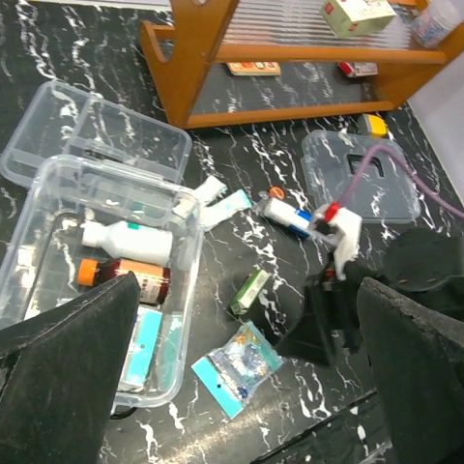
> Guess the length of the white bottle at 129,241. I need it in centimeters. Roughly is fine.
~10 cm
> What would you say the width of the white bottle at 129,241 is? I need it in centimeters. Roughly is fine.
~4 cm
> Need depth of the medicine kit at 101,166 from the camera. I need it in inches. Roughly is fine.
~15 in
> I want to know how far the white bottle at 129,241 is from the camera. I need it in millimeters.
~436 mm
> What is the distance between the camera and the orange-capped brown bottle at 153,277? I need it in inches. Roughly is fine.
~17 in
